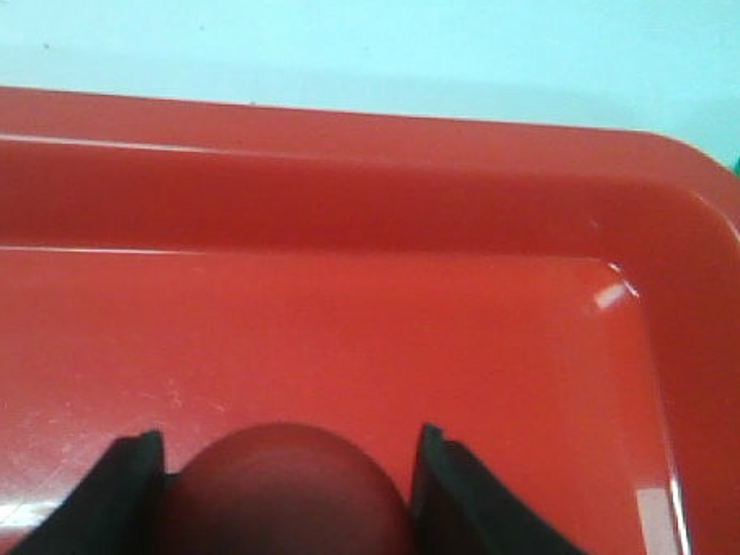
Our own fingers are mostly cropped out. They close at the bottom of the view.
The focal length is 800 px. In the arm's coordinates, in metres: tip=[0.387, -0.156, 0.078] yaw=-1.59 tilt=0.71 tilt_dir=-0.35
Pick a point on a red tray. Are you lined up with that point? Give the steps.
Red tray: pixel (13, 279)
Spot straight below the gripper: (282, 541)
Error right in the image ~ -0.043 m
Error up in the image ~ 0.055 m
Image right, in the arm's axes = (cos(yaw), sin(yaw)) = (cos(-1.59), sin(-1.59)) = (-0.019, -1.000)
Image up, in the arm's axes = (-sin(yaw), cos(yaw)) = (1.000, -0.019)
Move = error right * image right + error up * image up = -0.043 * (-0.019, -1.000) + 0.055 * (1.000, -0.019) = (0.056, 0.042) m
Target = tip + move = (0.387, -0.156) + (0.056, 0.042) = (0.443, -0.114) m
Distance to move = sqrt(0.056**2 + 0.042**2) = 0.070 m
Lined up (within 0.02 m)? 0.070 >= 0.02, so no
